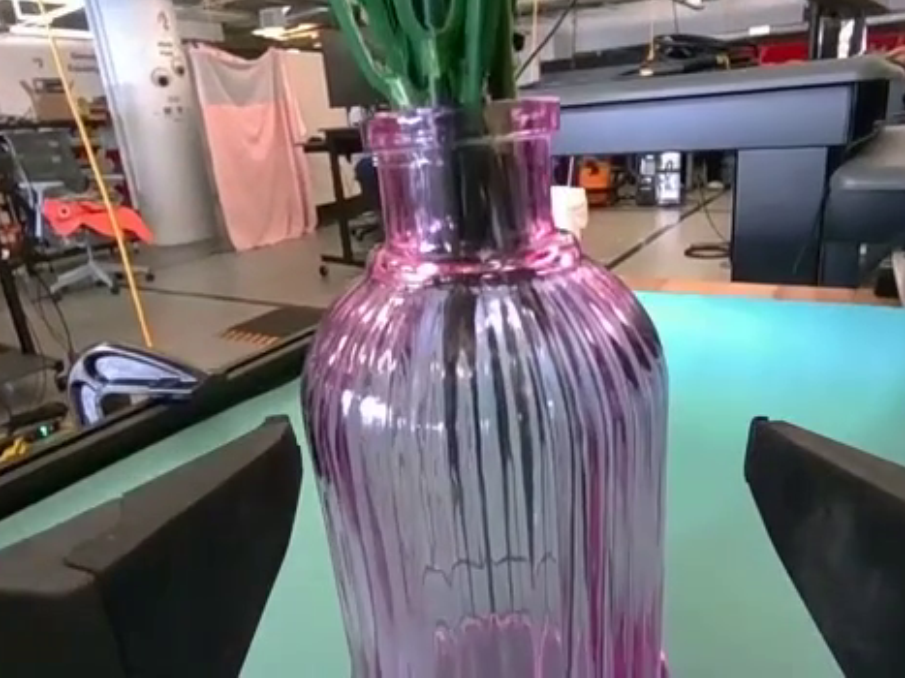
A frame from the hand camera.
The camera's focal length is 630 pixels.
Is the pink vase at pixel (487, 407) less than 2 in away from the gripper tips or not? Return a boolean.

True

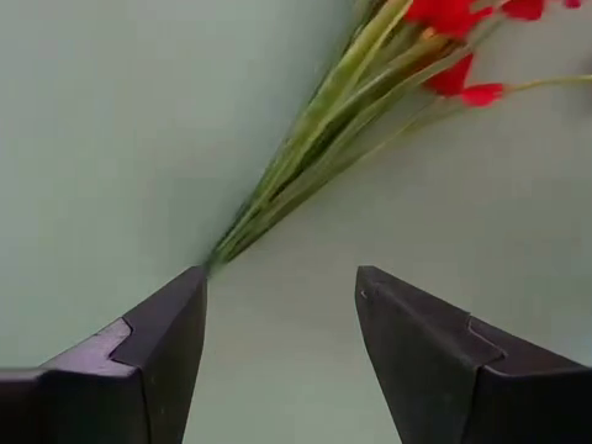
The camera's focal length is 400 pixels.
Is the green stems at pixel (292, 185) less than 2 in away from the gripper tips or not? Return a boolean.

False

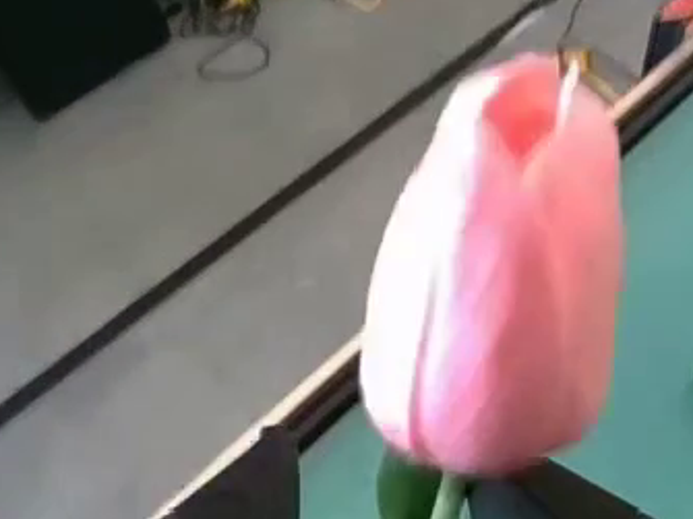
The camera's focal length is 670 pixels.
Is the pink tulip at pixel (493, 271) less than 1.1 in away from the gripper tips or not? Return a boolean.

False

